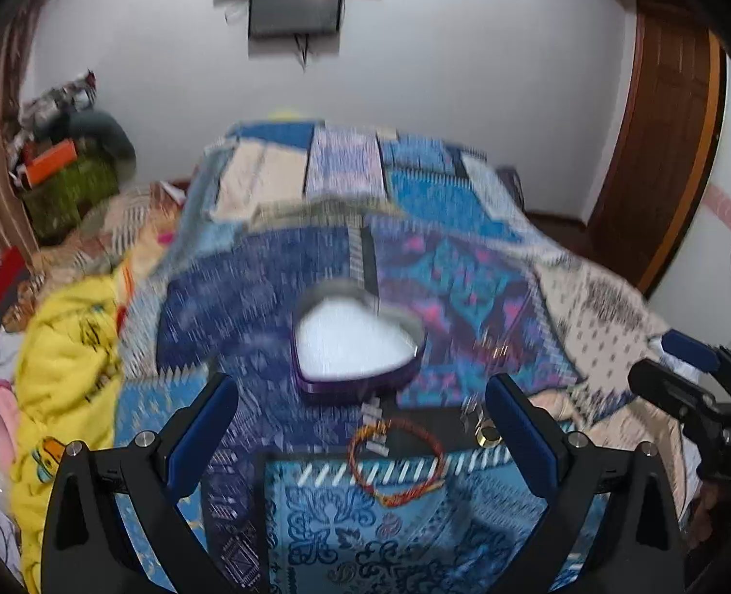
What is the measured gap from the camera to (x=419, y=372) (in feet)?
0.756

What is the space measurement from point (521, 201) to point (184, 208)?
1590 mm

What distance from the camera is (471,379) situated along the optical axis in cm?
23.3

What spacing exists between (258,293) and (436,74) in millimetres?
1458

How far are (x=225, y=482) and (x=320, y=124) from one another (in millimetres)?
813

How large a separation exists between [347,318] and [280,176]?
45.1 centimetres

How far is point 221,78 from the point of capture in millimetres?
990

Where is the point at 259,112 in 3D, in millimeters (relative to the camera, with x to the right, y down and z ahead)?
(-505, -881, 1158)

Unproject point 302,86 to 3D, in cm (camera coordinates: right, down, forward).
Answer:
(-29.3, -97.8, 111.1)

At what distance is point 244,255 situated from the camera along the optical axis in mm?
289

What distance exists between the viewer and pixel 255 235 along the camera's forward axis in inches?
12.30

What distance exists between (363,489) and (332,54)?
4.924 ft

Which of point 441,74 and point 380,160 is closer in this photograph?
point 380,160

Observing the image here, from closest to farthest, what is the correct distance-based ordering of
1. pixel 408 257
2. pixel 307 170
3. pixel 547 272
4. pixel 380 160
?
pixel 408 257
pixel 547 272
pixel 307 170
pixel 380 160

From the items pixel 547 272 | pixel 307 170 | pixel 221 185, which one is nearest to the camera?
pixel 547 272

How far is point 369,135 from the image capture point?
0.711 m

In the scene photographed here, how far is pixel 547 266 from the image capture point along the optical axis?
14.04 inches

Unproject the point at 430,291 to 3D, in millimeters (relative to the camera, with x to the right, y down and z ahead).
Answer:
(63, -5, 283)

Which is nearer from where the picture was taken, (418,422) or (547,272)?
(418,422)

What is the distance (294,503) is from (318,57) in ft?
4.939

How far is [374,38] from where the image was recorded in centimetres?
97.7

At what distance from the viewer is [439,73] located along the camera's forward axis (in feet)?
3.681

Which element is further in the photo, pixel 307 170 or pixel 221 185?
pixel 307 170
